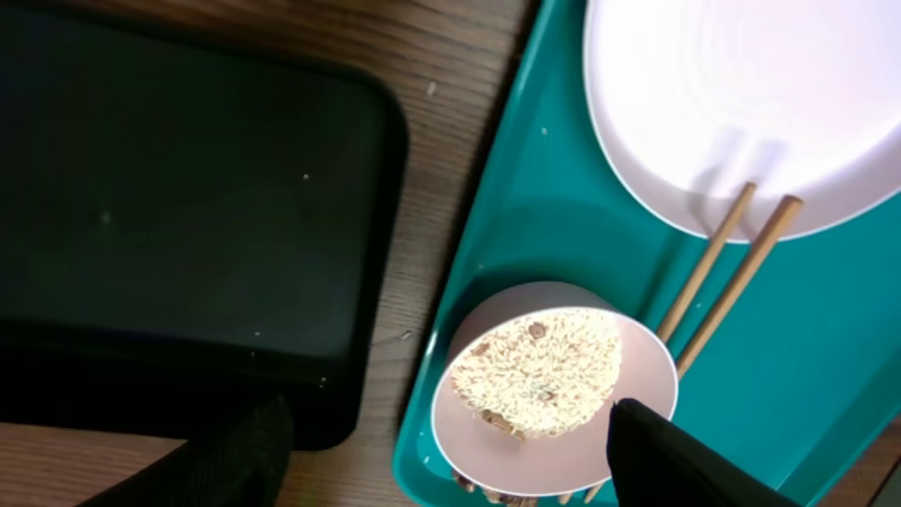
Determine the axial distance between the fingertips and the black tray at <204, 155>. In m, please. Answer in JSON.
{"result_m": 0.130}
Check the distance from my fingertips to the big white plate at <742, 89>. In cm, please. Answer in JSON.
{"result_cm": 20.0}
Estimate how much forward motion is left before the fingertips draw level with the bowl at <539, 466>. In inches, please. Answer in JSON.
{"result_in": 4.1}
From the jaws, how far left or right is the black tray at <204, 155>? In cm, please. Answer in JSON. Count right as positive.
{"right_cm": -10.9}
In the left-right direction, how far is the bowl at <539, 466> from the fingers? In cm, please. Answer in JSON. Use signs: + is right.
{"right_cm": 5.0}
